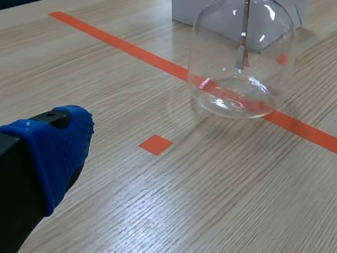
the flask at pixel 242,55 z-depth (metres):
0.257
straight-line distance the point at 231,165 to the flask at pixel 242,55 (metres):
0.085
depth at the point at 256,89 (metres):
0.268
